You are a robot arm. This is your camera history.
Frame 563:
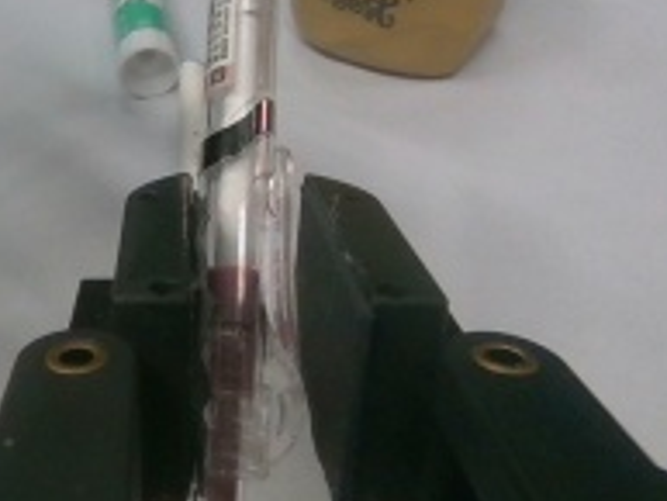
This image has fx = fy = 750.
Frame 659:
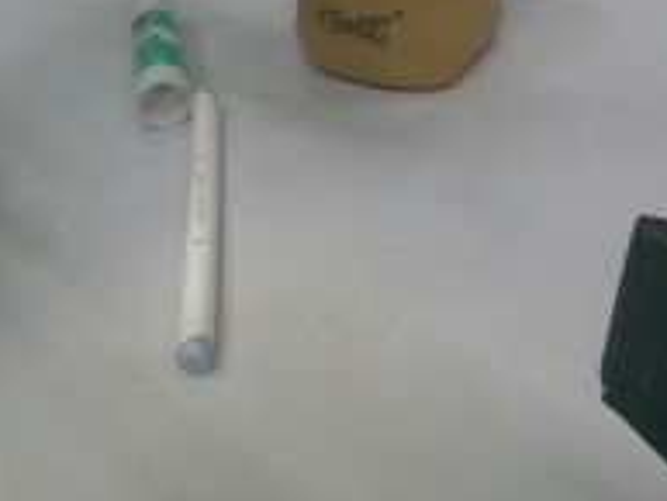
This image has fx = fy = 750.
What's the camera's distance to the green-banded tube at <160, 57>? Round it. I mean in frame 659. Somewhere near 0.33 meters.
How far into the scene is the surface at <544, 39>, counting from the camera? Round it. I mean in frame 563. Roughly 0.33 meters from the viewpoint.
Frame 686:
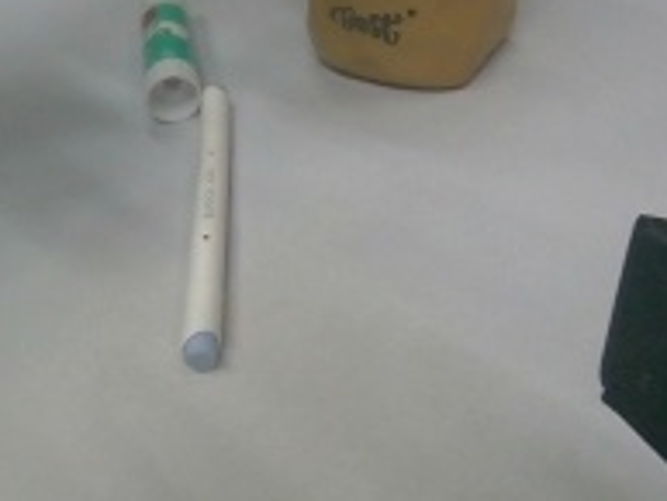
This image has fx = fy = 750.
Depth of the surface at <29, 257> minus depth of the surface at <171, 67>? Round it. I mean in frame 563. -0.06 meters.
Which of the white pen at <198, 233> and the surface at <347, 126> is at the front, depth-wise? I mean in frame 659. The nearer one is the white pen at <198, 233>.
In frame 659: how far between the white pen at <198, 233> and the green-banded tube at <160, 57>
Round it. Somewhere around 0.11 meters.
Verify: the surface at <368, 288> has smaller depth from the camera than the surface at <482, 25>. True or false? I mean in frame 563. true
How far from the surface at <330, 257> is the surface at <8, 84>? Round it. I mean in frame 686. About 0.22 meters.
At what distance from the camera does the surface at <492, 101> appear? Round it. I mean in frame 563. 0.30 meters.
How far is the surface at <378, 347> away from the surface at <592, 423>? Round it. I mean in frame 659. My estimate is 0.06 meters.
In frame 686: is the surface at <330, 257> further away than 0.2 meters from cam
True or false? true
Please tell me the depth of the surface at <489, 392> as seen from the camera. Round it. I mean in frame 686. About 0.22 meters from the camera.
